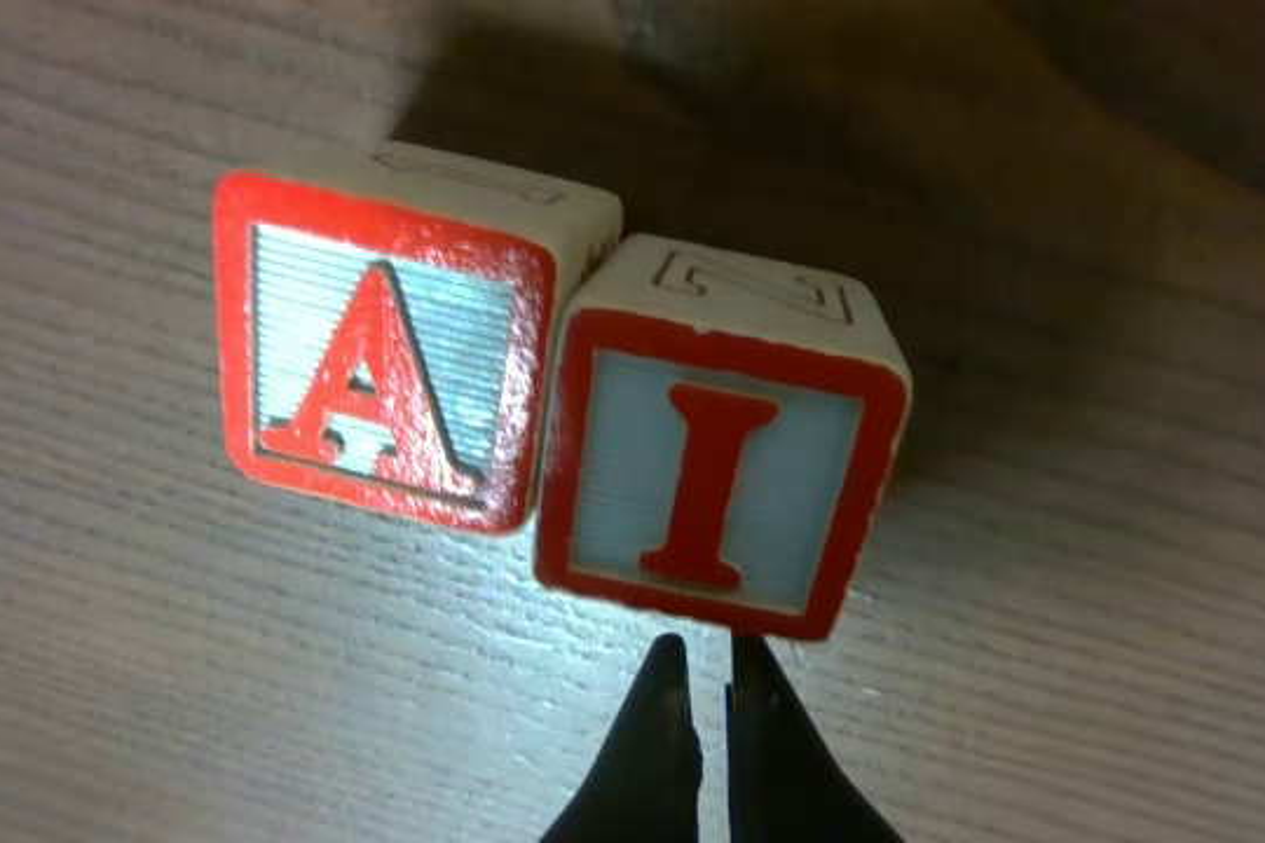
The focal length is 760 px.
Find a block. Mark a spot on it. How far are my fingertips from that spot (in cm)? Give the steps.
Where the fingertips would meet: pixel (684, 697), depth ≈ 9.5 cm
Block: pixel (404, 254), depth ≈ 6.2 cm
Forward = object depth - fingertip depth = 6.2 - 9.5 = -3.3 cm
Right of the fingertips ≈ -2.3 cm
Down from the fingertips ≈ -4.8 cm
Distance = √(forward² + right² + down²) = √((-3.3)² + (-2.3)² + (-4.8)²) = 6.3 cm
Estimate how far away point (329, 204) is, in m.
0.061
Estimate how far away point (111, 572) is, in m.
0.118
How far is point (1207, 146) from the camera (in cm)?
7.9
